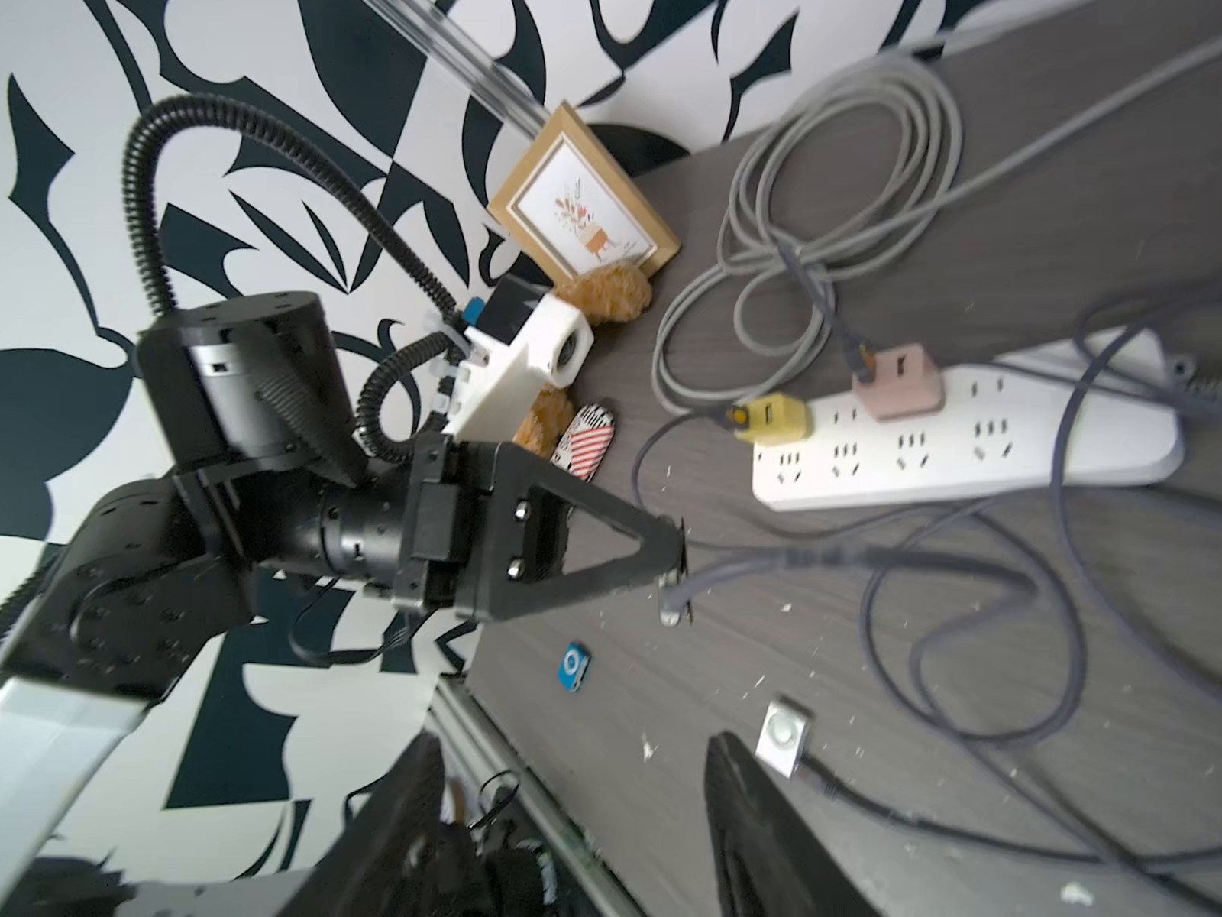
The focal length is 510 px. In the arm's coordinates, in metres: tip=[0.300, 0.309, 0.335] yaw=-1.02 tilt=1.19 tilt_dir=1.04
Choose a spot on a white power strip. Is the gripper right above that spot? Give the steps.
White power strip: at (973, 450)
Where the gripper would land: (585, 755)
Offset right in the picture ≈ 0.028 m
Offset up in the picture ≈ 0.156 m
Picture right, in the arm's axes = (cos(yaw), sin(yaw)) = (cos(-1.02), sin(-1.02)) = (0.523, -0.852)
Picture up, in the arm's axes = (-sin(yaw), cos(yaw)) = (0.852, 0.523)
Move = offset right × picture right + offset up × picture up = 0.028 × (0.523, -0.852) + 0.156 × (0.852, 0.523) = (0.148, 0.058) m
Goal = tip + move = (0.300, 0.309) + (0.148, 0.058) = (0.448, 0.367) m
Length of the move = √(0.148² + 0.058²) = 0.159 m
Lined up (within 0.02 m)? 0.159 ≥ 0.02, so no
